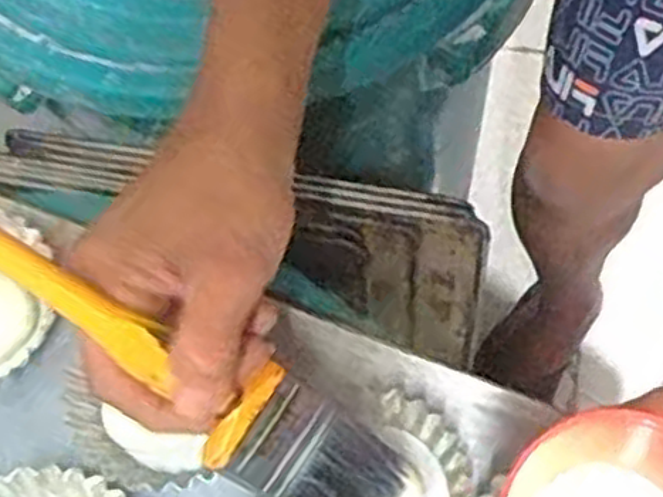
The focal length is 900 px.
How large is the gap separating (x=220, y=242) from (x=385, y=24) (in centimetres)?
26.9

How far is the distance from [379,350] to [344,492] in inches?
3.42

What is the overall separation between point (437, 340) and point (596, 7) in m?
0.305

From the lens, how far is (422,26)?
56.1cm

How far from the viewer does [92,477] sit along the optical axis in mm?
430

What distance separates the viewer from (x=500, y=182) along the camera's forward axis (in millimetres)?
1053

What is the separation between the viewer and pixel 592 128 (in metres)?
0.543

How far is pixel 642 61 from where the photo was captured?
505 millimetres

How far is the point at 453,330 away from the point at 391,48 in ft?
0.801

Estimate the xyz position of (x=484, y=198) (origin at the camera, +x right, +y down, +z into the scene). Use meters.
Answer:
(0.183, -0.060, 1.055)

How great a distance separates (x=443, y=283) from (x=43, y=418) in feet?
0.991

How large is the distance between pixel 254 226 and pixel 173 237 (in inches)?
1.18

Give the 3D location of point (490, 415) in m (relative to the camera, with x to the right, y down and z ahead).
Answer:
(0.080, 0.083, 0.441)

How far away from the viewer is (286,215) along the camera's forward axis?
1.159ft

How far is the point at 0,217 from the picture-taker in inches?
19.37

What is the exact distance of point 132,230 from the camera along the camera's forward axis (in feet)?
1.100

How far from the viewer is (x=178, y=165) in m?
0.343

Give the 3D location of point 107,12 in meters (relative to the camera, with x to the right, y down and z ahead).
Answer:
(-0.136, -0.147, 0.587)
